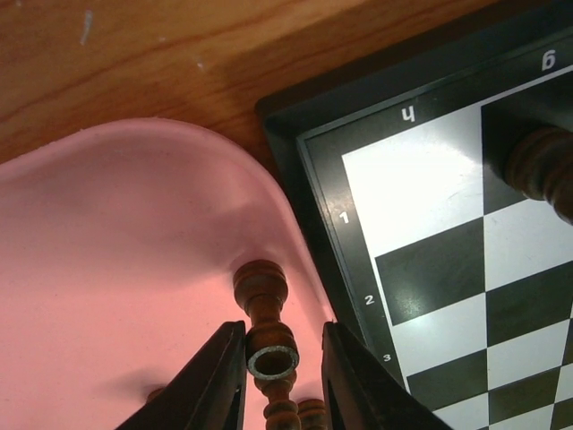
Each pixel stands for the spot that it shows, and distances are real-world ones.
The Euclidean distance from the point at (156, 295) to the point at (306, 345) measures 2.3 inches.
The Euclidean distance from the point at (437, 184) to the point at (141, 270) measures 3.3 inches.
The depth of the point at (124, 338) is 4.5 inches.
